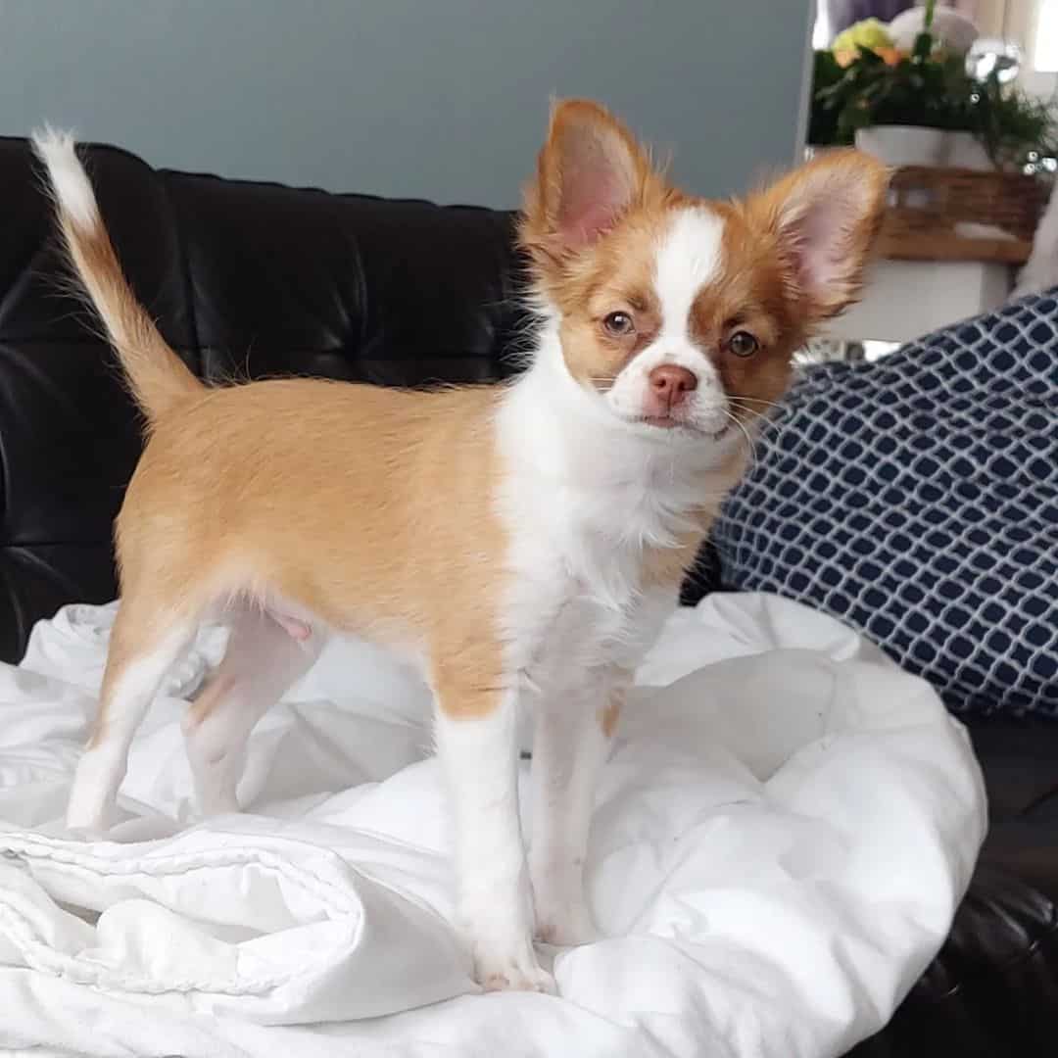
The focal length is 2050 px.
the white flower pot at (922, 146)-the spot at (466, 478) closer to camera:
the spot at (466, 478)
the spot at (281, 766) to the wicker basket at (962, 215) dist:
177 centimetres
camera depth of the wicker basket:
331 centimetres
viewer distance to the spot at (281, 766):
201 centimetres
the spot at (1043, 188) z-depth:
340 centimetres
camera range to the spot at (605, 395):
162 centimetres
